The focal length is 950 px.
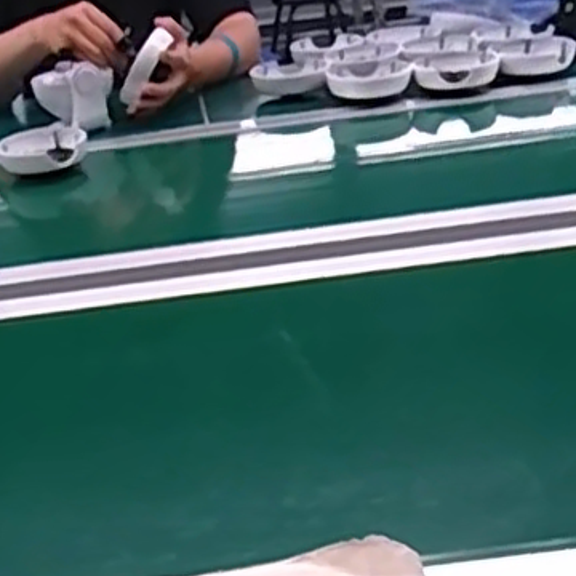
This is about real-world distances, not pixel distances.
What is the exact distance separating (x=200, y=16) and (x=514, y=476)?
150.2 cm

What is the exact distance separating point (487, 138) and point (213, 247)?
0.630 meters

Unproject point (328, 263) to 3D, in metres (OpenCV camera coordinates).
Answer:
(0.037, -0.021, 0.917)

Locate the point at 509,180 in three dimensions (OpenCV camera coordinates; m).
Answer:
(0.312, -0.147, 1.430)

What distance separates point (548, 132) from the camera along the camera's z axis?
1408 mm

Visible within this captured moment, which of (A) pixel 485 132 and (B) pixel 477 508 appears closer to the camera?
(B) pixel 477 508

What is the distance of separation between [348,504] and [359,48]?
3.740 ft

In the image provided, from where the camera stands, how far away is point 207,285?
2.911 ft

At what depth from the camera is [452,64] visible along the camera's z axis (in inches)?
57.62

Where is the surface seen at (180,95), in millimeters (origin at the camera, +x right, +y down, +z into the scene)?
(-168, -290, 1507)

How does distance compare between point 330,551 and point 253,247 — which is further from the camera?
point 253,247

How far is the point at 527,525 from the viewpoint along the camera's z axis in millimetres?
543

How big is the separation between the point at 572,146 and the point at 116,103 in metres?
0.643

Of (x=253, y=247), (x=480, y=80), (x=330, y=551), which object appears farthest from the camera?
(x=480, y=80)

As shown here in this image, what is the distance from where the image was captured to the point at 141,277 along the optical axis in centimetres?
91.3

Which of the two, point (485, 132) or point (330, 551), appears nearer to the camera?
point (330, 551)

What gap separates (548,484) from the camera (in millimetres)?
575

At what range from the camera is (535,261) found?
2.938ft

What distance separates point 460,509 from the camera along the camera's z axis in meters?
0.554

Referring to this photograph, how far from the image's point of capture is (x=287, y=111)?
1.499 m

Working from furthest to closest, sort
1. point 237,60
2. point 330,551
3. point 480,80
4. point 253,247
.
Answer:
point 237,60, point 480,80, point 253,247, point 330,551

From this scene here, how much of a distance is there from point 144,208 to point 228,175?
15.7 centimetres

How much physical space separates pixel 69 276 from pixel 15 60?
0.719m
